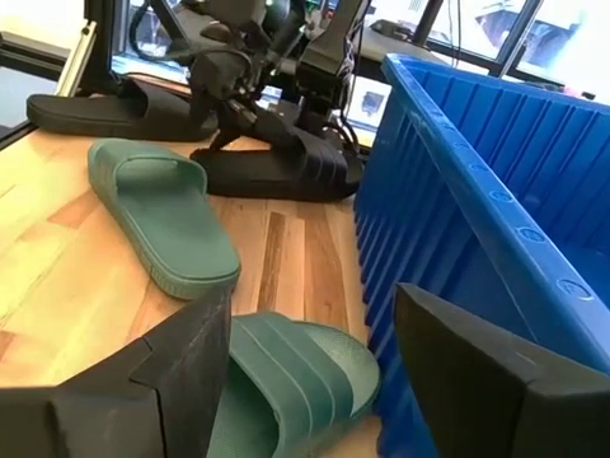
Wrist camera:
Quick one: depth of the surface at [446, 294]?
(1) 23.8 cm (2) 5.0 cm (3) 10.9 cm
1
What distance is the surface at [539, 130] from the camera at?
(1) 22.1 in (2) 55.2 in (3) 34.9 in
1
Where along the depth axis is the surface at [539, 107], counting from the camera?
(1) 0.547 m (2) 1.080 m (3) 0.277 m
1
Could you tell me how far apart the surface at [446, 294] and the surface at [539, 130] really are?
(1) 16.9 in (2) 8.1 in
1
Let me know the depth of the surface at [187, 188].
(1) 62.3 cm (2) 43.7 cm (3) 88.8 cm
2
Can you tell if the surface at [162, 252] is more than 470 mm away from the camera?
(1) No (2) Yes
1
